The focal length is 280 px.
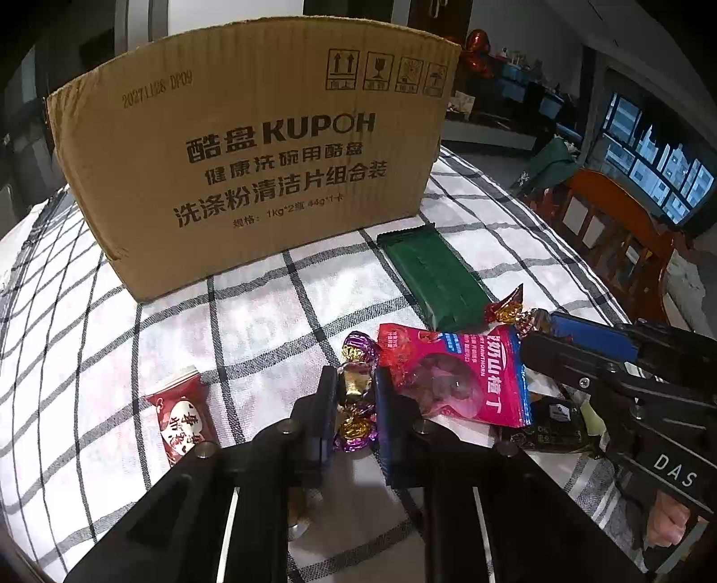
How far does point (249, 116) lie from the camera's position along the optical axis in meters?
0.09

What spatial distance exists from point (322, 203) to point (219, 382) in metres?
0.12

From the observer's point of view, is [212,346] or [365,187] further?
[365,187]

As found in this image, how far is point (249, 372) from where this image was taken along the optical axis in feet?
0.41

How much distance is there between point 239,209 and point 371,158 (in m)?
0.08

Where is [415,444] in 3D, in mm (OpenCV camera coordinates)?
(18, 41, 73)

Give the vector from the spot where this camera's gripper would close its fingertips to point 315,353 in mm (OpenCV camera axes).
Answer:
(-19, -11, 3)

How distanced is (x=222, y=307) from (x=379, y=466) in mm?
117

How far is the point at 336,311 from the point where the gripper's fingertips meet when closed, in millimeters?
38

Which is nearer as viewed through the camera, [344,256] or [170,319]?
[170,319]

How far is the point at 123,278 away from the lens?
0.11 meters

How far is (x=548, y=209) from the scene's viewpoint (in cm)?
34.9

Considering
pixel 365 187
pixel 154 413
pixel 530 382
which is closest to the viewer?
pixel 154 413

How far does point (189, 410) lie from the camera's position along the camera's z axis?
0.306 feet

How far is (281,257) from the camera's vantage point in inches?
6.69

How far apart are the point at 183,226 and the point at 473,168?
32.1cm

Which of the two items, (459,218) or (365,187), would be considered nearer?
(365,187)

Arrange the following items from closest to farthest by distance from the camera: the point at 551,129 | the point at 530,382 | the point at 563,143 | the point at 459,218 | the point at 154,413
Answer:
the point at 154,413
the point at 530,382
the point at 459,218
the point at 563,143
the point at 551,129

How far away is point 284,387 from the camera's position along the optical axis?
0.398 feet

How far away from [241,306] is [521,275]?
0.20 metres

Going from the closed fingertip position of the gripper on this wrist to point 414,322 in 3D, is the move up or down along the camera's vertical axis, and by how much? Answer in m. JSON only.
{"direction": "up", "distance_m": 0.025}

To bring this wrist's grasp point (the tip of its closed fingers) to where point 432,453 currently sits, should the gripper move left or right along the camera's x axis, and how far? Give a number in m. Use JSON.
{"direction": "right", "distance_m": 0.022}

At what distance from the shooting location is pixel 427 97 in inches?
4.80

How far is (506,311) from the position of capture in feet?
0.47

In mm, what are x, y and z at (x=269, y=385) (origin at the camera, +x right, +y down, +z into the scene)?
(-40, 38, 121)

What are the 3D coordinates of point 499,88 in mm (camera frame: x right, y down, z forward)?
(1384, -2060, 1741)

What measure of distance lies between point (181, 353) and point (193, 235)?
0.206 ft
